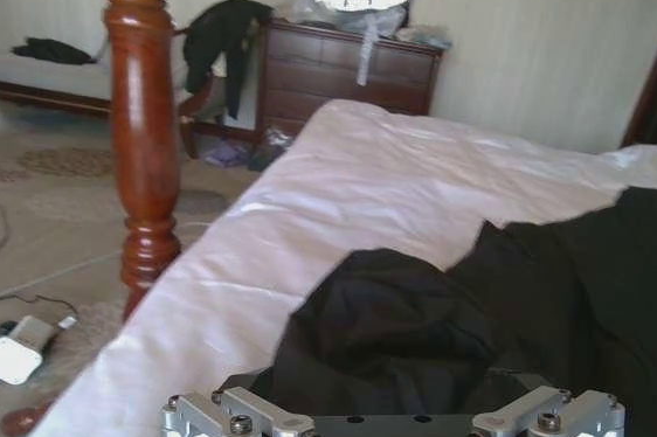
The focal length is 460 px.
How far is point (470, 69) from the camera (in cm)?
337.8
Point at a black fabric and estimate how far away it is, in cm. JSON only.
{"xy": [216, 33], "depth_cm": 259.5}
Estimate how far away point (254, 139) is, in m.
3.191
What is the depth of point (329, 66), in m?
2.965
